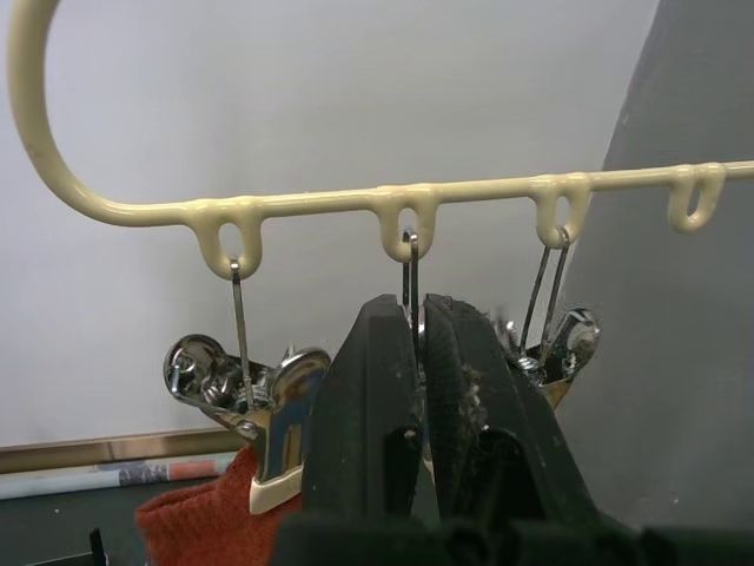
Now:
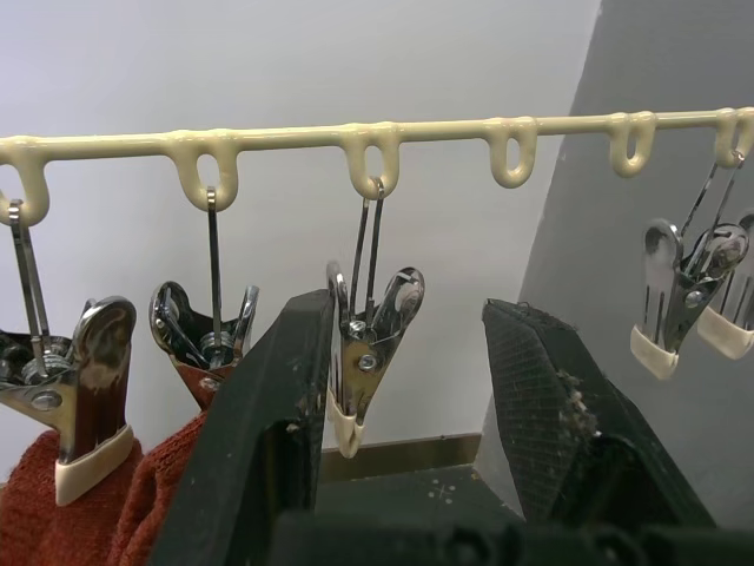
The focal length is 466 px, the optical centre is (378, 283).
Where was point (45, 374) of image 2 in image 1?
moved
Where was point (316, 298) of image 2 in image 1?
on the gripper
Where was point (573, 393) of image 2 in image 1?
on the gripper
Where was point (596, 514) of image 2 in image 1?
on the gripper
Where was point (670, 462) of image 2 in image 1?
on the gripper
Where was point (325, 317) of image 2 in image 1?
on the gripper
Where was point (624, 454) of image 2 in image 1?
on the gripper
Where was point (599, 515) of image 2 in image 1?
on the gripper
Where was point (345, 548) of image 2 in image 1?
on the gripper
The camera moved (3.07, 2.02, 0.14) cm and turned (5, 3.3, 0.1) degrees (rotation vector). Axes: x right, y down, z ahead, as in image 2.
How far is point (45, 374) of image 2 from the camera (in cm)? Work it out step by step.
Same point in image 1: it moved, so can't triangulate
Estimated depth ≈ 14.4 cm
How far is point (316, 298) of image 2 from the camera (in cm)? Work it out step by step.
Same point in image 1: it moves with the camera, so can't triangulate
Estimated depth ≈ 9.4 cm
